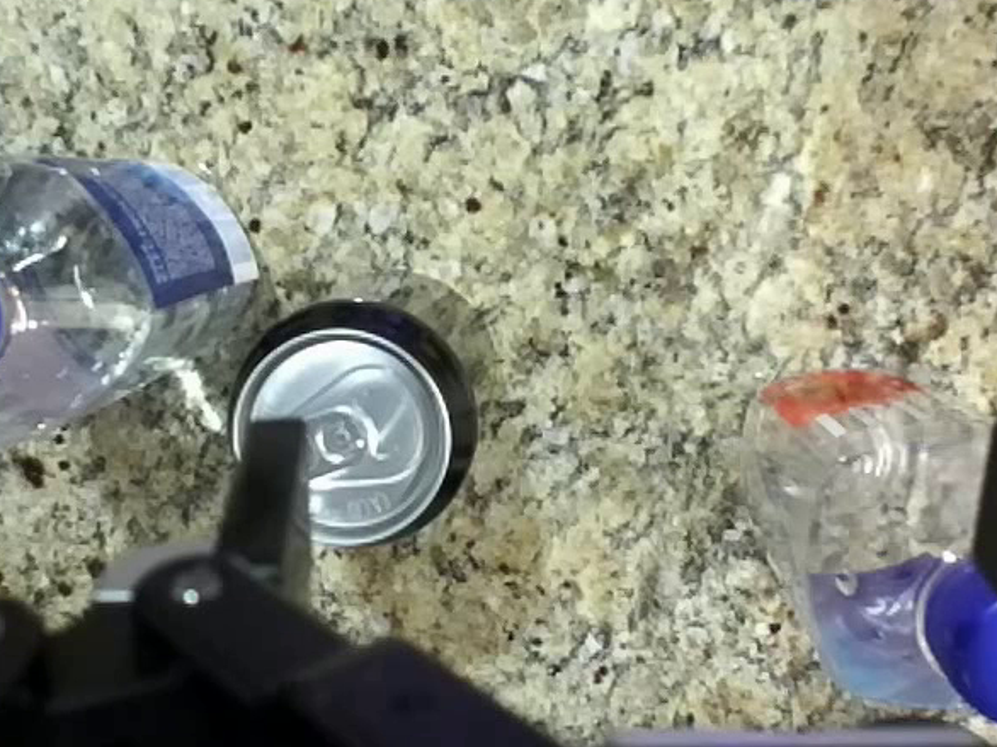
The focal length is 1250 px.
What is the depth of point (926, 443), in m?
0.302
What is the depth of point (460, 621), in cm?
43.5
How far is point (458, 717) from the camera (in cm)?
9.0
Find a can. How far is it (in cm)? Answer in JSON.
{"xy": [349, 370], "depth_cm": 30.6}
